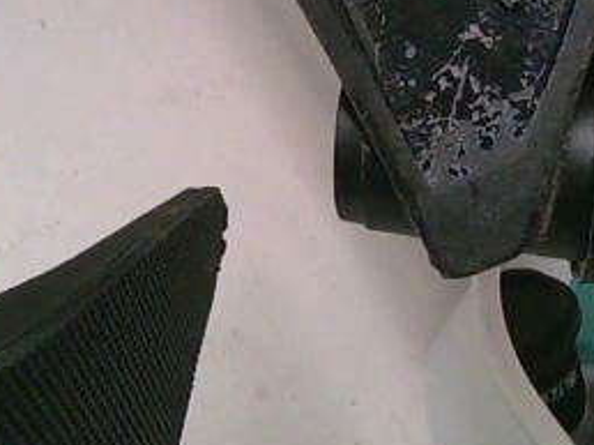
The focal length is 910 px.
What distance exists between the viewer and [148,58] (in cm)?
31.9

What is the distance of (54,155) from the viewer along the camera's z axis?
286 millimetres

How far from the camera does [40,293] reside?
0.341 feet

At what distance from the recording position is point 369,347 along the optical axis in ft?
0.93

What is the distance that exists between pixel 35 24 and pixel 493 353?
0.633ft

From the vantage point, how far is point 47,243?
26.9 centimetres

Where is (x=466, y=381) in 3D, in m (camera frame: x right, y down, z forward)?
(0.042, 0.039, 0.228)

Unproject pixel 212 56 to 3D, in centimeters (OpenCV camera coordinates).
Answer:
(-3.0, -6.0, 33.0)

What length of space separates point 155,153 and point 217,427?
91mm

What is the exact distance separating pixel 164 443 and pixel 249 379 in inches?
5.45

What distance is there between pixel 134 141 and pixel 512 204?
0.20 meters

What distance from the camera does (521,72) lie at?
10.3 cm

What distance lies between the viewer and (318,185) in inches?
12.26

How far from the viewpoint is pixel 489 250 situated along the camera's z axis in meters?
0.11

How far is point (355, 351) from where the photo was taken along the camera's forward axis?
11.02 inches

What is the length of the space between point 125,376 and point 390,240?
203 millimetres

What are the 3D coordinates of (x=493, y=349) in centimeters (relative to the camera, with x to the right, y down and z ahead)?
(4.6, 2.9, 21.3)

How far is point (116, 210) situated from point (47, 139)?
0.106 ft
